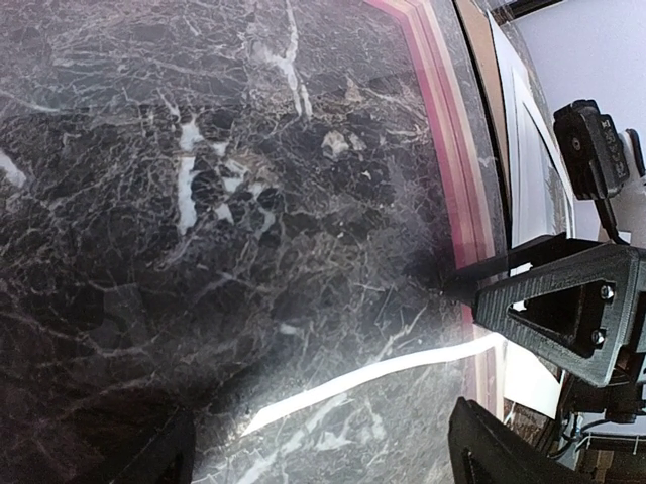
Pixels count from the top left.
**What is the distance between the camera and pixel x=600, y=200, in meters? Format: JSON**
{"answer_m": 0.143}

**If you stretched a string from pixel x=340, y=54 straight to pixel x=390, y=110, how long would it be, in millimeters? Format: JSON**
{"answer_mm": 42}

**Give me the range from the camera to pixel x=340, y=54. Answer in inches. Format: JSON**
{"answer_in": 6.3}

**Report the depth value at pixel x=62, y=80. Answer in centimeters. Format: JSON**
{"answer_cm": 8.1}

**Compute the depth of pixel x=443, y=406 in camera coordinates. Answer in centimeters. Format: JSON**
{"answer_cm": 18.6}

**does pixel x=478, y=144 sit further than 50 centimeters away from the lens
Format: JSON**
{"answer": false}

